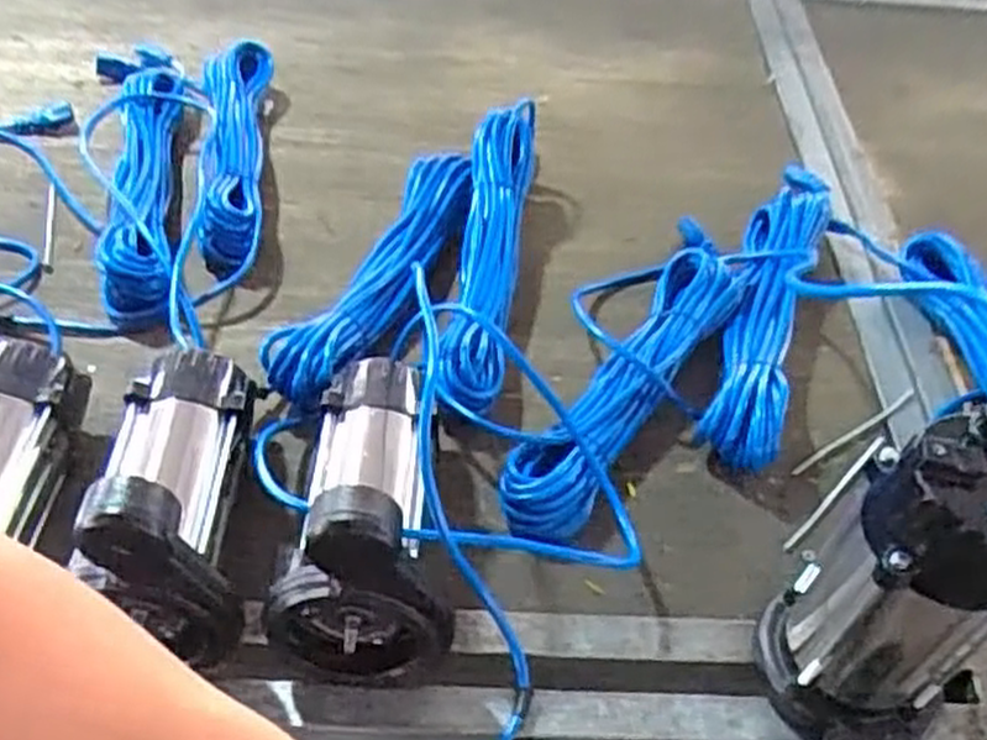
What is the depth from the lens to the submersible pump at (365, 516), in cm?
65.8
